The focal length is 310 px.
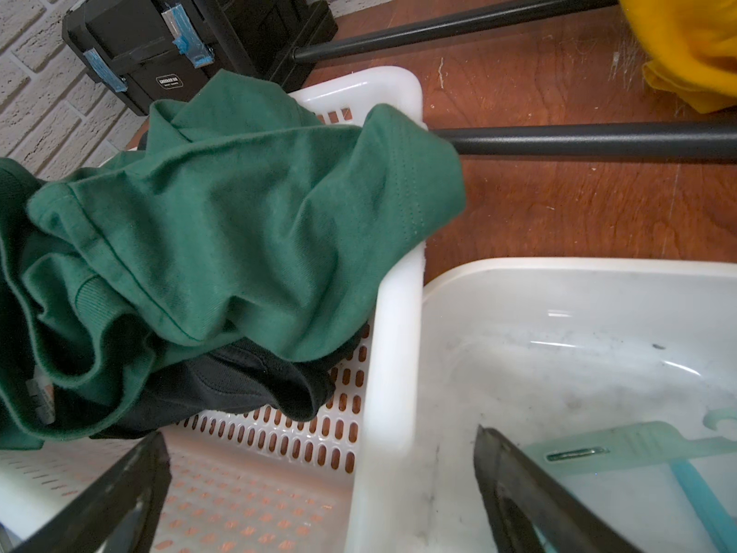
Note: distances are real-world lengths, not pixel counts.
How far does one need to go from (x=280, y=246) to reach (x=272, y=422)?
136mm

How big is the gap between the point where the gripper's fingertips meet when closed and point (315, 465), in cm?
12.0

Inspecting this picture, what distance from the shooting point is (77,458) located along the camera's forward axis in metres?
0.179

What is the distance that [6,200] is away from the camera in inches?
4.57

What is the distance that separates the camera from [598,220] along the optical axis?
22.4 cm

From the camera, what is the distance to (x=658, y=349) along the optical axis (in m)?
0.176

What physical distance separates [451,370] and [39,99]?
820 millimetres

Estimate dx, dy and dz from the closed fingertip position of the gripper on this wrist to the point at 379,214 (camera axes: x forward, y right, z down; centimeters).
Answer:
(4.1, 1.7, -7.4)

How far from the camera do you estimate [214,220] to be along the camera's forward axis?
0.420 ft

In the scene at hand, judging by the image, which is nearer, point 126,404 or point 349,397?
point 126,404

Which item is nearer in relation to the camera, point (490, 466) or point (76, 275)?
point (490, 466)

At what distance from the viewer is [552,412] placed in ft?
0.595

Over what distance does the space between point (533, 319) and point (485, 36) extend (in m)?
0.305

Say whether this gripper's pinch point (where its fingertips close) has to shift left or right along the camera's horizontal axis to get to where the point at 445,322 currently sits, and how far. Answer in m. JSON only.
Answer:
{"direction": "right", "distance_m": 0.056}

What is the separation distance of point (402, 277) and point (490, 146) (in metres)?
0.165

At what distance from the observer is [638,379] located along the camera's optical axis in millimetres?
178

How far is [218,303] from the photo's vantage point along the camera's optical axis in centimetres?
12.0

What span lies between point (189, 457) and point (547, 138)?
320 mm

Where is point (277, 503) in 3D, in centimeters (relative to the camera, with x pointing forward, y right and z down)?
(16.5, -5.1, 11.5)

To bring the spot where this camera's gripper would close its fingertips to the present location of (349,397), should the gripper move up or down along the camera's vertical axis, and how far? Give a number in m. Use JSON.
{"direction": "down", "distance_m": 0.026}

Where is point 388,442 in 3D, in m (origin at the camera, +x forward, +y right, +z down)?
(0.102, 0.006, 0.050)

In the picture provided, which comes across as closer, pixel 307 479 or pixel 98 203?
pixel 98 203

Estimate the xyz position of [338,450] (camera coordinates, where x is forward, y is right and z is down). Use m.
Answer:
(0.198, -0.020, 0.102)

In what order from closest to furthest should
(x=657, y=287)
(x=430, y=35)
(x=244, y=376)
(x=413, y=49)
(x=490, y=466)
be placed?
(x=490, y=466), (x=657, y=287), (x=244, y=376), (x=430, y=35), (x=413, y=49)

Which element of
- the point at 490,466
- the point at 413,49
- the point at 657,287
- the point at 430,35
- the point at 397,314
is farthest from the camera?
the point at 413,49

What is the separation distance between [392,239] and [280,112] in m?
0.124

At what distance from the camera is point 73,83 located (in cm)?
53.9
